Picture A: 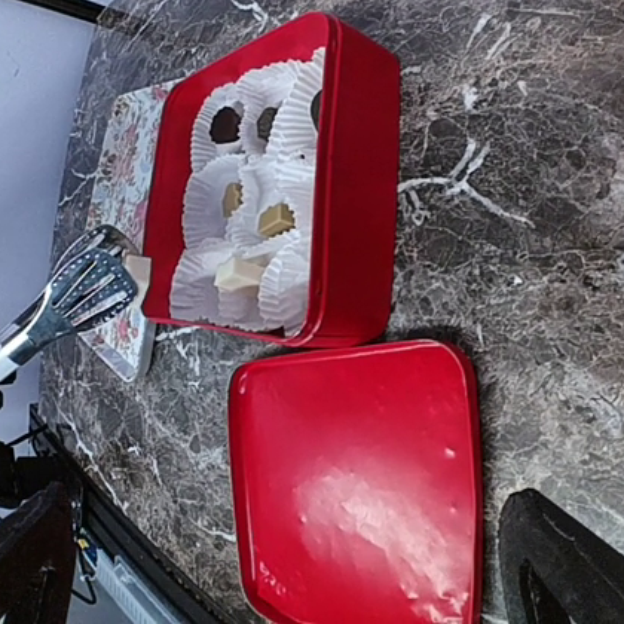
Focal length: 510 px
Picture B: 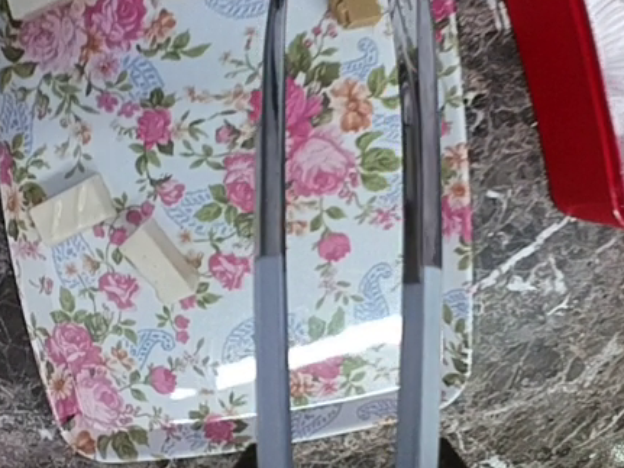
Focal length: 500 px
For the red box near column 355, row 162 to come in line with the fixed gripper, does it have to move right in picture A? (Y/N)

N

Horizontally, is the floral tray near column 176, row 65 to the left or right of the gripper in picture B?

left

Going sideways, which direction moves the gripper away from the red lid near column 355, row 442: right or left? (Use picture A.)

left

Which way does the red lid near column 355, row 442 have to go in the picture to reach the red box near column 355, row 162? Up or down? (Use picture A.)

up

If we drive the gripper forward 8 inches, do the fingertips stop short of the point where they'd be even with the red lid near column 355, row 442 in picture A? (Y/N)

N

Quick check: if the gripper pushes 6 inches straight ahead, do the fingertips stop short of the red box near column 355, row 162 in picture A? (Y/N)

Y

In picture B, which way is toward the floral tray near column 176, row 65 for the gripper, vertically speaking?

up

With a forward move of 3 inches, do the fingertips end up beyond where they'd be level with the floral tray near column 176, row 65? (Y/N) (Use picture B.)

N

